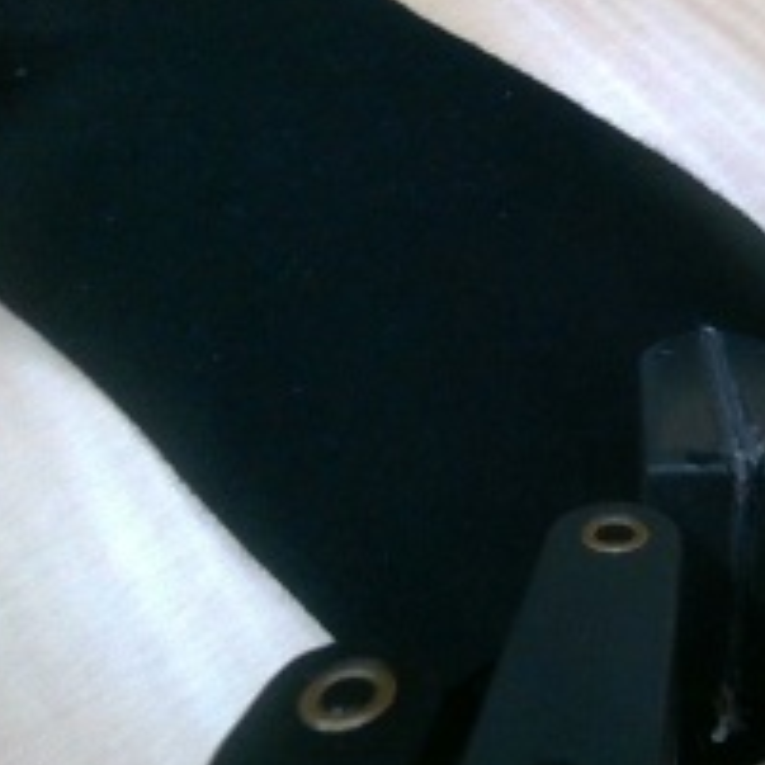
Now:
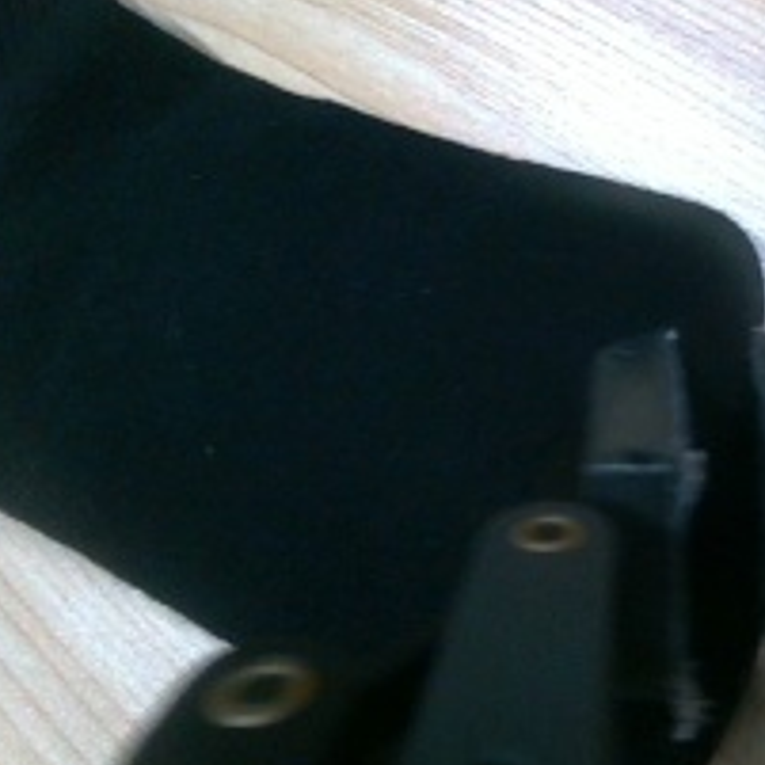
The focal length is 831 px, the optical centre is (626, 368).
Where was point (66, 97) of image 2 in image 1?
out of view
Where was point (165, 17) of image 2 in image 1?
out of view
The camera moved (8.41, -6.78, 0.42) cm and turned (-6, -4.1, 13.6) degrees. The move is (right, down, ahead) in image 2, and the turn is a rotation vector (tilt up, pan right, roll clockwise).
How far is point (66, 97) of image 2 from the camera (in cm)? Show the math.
Same point in image 1: out of view, so can't triangulate
Estimated depth ≈ 14.5 cm
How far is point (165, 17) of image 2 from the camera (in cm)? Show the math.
Same point in image 1: out of view, so can't triangulate
Estimated depth ≈ 15.5 cm
